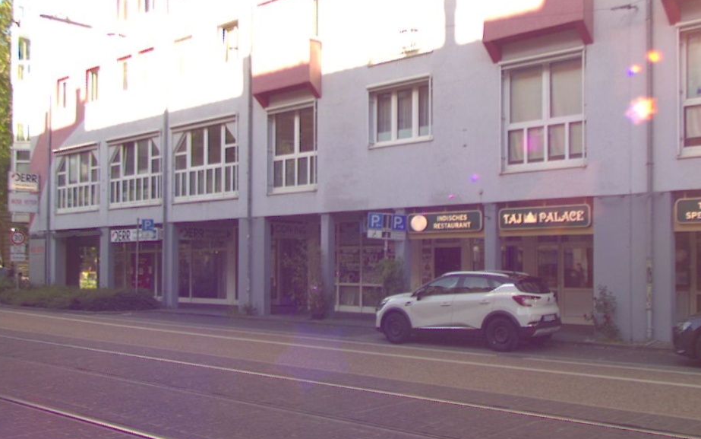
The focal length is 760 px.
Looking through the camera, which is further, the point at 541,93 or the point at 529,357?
the point at 541,93

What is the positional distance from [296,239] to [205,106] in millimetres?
5405

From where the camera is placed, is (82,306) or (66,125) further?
(66,125)

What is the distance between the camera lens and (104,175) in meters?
30.4

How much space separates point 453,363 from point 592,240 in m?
8.03

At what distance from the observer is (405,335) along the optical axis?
16594mm

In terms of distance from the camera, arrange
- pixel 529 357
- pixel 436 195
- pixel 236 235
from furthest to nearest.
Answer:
pixel 236 235
pixel 436 195
pixel 529 357

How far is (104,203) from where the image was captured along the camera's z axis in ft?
99.4

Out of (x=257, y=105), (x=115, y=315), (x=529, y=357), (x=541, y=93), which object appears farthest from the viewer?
(x=115, y=315)

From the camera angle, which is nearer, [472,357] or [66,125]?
[472,357]

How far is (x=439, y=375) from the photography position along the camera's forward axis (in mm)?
11410

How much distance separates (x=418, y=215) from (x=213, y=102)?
26.7 feet

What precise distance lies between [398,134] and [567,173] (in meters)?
5.26

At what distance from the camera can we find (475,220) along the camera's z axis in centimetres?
1865

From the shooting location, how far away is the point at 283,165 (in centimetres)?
2354

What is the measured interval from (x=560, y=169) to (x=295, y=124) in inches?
431

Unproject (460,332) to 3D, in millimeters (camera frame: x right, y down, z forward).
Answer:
(2301, 2280, 15735)

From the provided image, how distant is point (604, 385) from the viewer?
420 inches

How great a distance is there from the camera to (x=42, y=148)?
34066 mm

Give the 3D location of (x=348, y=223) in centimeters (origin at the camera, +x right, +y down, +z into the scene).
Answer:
(-5, 12, 2543)

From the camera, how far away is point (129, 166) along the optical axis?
101ft

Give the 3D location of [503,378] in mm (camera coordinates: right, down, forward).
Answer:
(2274, 2295, 11182)

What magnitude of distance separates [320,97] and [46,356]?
12238 mm
